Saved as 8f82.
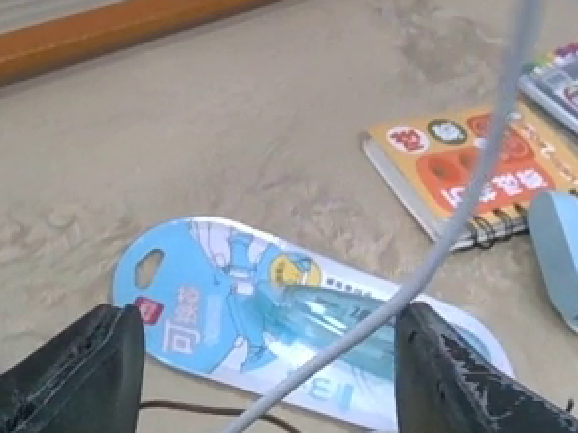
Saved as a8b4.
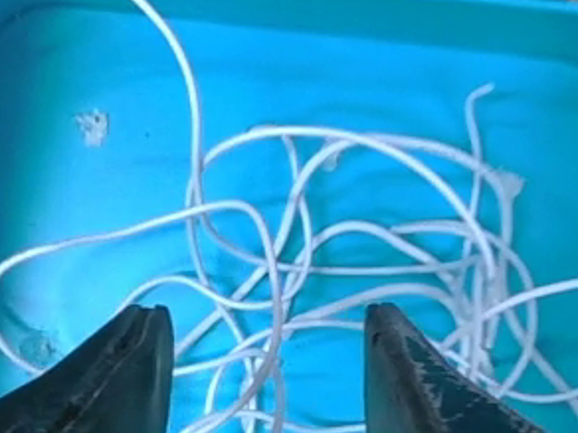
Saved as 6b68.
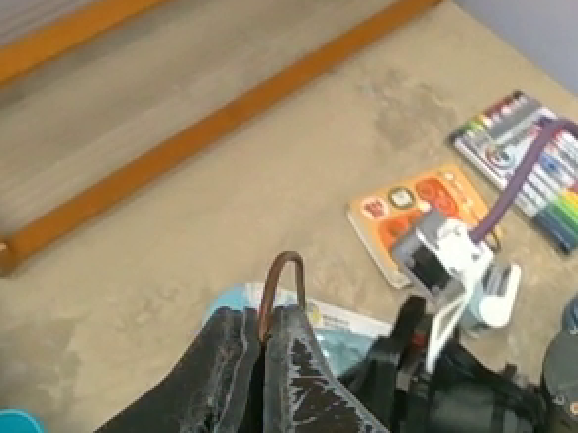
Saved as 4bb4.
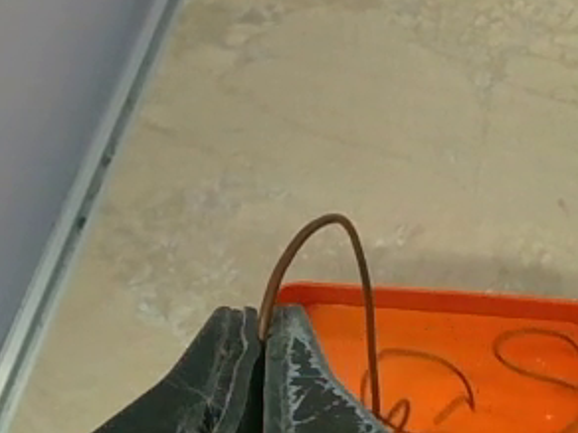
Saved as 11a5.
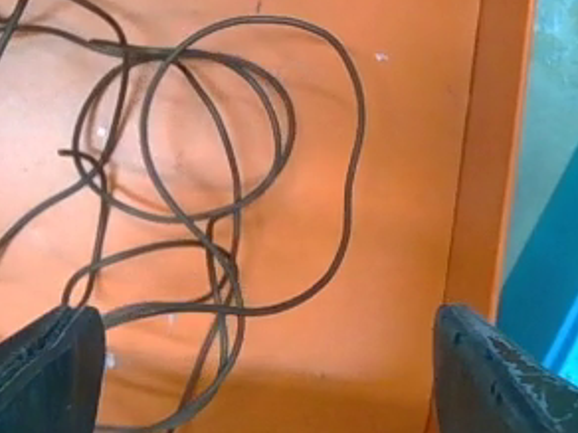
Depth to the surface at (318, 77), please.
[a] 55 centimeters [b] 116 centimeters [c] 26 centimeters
c
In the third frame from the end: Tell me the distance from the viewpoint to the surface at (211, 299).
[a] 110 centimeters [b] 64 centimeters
b
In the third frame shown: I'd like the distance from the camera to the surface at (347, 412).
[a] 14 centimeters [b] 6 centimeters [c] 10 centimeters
c
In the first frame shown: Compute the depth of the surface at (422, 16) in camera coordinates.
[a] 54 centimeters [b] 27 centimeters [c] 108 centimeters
a
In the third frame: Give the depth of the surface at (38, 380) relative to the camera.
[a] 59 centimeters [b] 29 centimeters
a
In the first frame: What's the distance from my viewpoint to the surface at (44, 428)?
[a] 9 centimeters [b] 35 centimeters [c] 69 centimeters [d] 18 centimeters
a
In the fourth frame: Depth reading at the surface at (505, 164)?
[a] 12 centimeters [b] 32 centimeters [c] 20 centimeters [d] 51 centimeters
d
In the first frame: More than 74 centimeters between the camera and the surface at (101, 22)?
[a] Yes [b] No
b
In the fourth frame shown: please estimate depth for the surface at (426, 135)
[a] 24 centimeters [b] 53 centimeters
b
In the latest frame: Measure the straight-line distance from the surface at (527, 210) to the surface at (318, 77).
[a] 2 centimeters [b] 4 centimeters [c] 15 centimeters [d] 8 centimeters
d
